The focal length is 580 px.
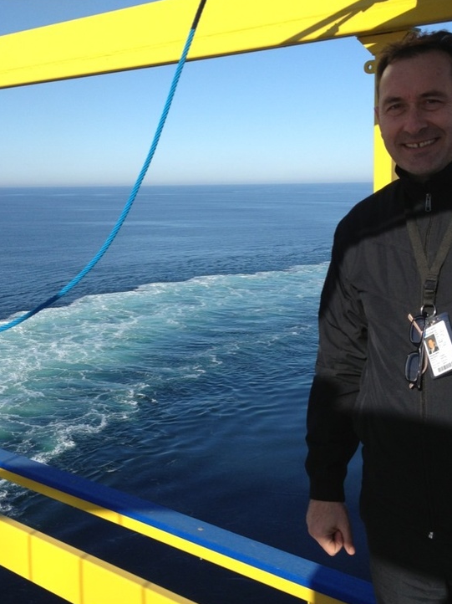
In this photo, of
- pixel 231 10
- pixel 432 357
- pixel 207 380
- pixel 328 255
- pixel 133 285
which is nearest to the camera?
pixel 432 357

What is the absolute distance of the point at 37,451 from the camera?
29.7 ft

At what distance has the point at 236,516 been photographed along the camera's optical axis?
7615mm

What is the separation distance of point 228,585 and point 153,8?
19.4 feet

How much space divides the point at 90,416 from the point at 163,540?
864 centimetres

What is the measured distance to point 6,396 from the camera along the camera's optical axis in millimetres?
11060

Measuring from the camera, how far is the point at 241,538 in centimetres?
197

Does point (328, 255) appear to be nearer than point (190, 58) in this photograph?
No

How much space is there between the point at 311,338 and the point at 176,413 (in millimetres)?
4965

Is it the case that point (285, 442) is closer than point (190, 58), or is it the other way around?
point (190, 58)

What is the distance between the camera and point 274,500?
7.90 meters

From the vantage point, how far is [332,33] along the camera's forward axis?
2.30 meters

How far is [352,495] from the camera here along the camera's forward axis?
7484 mm

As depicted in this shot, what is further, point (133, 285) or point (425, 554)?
point (133, 285)

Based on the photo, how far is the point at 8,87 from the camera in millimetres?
3070

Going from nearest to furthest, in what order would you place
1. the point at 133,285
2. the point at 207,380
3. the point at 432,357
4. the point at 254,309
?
1. the point at 432,357
2. the point at 207,380
3. the point at 254,309
4. the point at 133,285

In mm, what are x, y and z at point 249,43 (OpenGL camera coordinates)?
(104, 1147, -2545)

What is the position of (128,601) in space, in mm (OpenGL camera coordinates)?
(-392, -1199, -2402)

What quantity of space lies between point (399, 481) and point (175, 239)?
33976 millimetres

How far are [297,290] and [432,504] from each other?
18403mm

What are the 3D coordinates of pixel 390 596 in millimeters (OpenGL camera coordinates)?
(382, -682, -1393)

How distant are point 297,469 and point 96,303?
37.7 ft

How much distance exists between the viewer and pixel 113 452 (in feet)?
30.2
